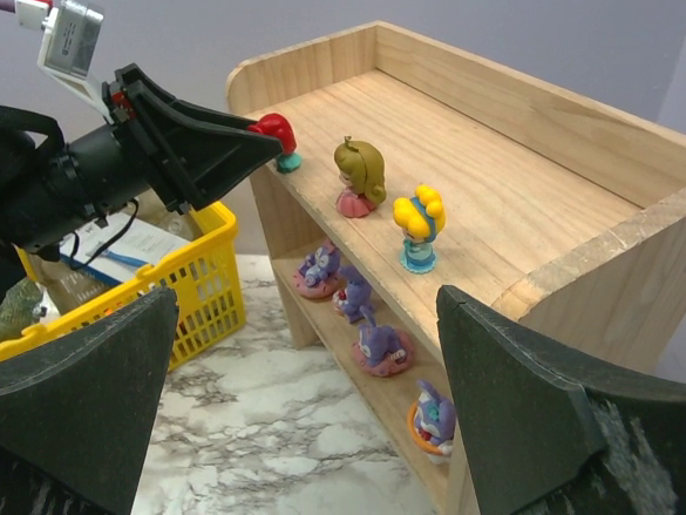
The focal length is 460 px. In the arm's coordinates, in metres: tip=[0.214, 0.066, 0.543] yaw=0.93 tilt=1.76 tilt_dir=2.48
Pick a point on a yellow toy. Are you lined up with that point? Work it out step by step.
Yellow toy: at (418, 215)
Where the gripper would land if lowered straight down: (339, 454)
Gap right in the image ≈ 0.056 m
Gap up in the image ≈ 0.114 m
Image right, in the arm's axes = (cos(yaw), sin(yaw)) = (cos(0.93), sin(0.93)) = (0.598, 0.802)
Image up, in the arm's axes = (-sin(yaw), cos(yaw)) = (-0.802, 0.598)
Move = gap right × image right + gap up × image up = 0.056 × (0.598, 0.802) + 0.114 × (-0.802, 0.598) = (-0.058, 0.113) m
Target = tip + move = (0.214, 0.066) + (-0.058, 0.113) = (0.156, 0.179) m
Length of the move = √((-0.058)² + 0.113²) = 0.127 m
Lined up (within 0.02 m)? 0.127 ≥ 0.02, so no
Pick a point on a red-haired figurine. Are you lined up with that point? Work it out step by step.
Red-haired figurine: at (271, 124)
Where the gripper would land if lowered straight down: (339, 454)
Gap right in the image ≈ -0.042 m
Gap up in the image ≈ 0.245 m
Image right, in the arm's axes = (cos(yaw), sin(yaw)) = (cos(0.93), sin(0.93)) = (0.598, 0.802)
Image up, in the arm's axes = (-sin(yaw), cos(yaw)) = (-0.802, 0.598)
Move = gap right × image right + gap up × image up = -0.042 × (0.598, 0.802) + 0.245 × (-0.802, 0.598) = (-0.222, 0.113) m
Target = tip + move = (0.214, 0.066) + (-0.222, 0.113) = (-0.008, 0.179) m
Length of the move = √((-0.222)² + 0.113²) = 0.249 m
Lined up (within 0.02 m)? 0.249 ≥ 0.02, so no
